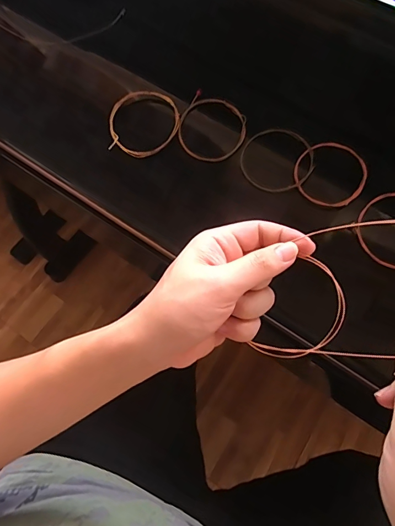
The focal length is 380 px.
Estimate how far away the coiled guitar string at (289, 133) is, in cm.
37.5
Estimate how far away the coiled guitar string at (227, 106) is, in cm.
38.8
